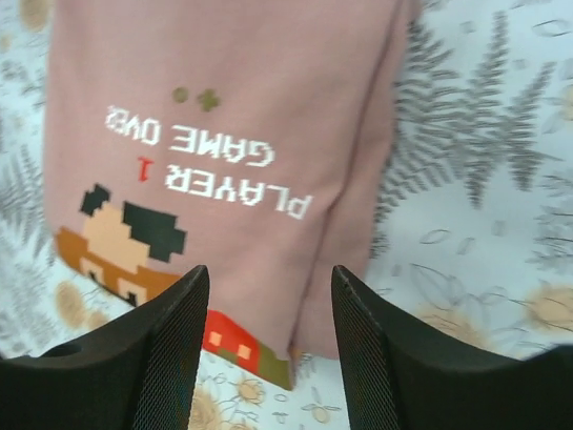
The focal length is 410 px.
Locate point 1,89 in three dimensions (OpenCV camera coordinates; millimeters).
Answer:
(-245, -107, 345)

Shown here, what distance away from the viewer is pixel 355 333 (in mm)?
105

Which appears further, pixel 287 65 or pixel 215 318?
pixel 215 318

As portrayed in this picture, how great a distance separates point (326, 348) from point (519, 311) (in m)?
0.092

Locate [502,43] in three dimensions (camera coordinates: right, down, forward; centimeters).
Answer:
(8.6, -6.8, 16.7)

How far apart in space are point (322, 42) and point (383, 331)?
0.135 meters

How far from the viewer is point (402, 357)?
70 millimetres

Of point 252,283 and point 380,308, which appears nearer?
point 380,308

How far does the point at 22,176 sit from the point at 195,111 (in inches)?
9.13

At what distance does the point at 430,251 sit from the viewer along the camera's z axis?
0.190 meters

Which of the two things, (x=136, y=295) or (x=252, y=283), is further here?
(x=136, y=295)

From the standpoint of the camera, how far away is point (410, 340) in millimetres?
82

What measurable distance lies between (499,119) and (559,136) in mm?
22

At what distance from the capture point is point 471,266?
18.3cm

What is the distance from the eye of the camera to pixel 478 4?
0.554 feet

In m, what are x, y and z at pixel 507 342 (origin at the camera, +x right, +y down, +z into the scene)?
(0.095, 0.055, 0.179)

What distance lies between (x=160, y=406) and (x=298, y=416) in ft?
0.569

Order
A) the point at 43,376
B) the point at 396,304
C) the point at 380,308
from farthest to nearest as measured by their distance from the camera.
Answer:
the point at 396,304 → the point at 380,308 → the point at 43,376

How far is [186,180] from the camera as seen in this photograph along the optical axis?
0.213m

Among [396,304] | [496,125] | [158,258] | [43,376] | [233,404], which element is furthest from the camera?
[233,404]

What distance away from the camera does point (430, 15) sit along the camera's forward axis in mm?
178

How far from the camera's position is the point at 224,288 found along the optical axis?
0.221 metres
